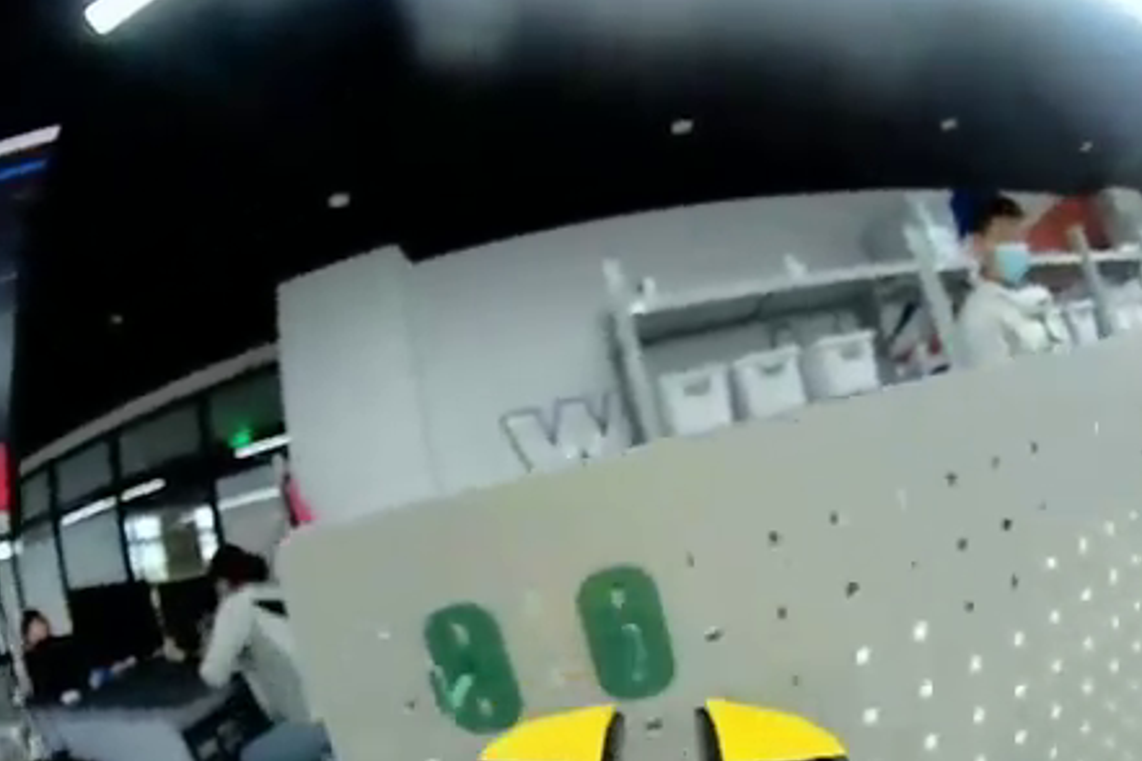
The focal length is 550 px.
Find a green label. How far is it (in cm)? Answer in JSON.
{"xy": [627, 638], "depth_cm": 16.6}
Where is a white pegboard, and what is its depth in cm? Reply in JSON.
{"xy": [1000, 573], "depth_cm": 18.5}
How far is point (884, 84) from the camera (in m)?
2.037
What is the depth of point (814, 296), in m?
2.578
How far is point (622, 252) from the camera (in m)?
2.845
